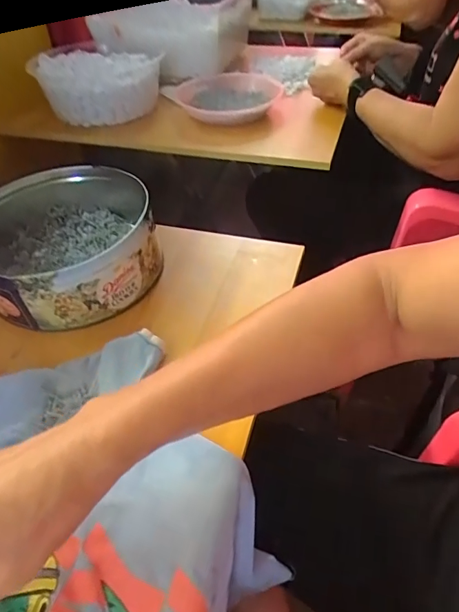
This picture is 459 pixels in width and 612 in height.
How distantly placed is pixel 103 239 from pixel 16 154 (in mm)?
482

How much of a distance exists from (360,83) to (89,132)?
0.472 metres

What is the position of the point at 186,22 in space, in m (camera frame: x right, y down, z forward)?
(-0.083, -0.547, 0.848)

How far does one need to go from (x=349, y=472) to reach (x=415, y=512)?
0.063 metres

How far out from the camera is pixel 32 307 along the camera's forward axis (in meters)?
0.404

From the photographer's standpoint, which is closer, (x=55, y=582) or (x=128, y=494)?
(x=55, y=582)

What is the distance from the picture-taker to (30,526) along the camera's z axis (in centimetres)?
21.8

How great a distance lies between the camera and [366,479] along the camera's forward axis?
39.6 cm

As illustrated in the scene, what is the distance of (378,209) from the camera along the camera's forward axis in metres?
0.788

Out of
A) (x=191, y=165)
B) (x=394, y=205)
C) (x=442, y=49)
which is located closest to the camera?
(x=442, y=49)

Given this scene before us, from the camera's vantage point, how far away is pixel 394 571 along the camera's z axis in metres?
0.384

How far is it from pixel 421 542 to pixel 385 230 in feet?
1.935

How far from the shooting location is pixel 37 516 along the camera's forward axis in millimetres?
220

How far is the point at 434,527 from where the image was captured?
1.238 feet

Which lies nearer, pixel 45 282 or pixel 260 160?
pixel 45 282

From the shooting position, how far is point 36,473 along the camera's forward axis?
0.748 ft

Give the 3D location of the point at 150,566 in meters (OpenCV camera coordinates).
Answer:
(-0.050, 0.166, 0.280)

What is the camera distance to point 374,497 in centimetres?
39.4

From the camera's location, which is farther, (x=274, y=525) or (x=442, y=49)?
(x=442, y=49)

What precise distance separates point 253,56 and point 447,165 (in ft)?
2.439

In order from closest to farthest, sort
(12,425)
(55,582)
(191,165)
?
(55,582) < (12,425) < (191,165)

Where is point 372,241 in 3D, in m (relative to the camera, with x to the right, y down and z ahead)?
(0.288, -0.130, 0.886)

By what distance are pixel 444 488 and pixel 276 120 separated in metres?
0.629
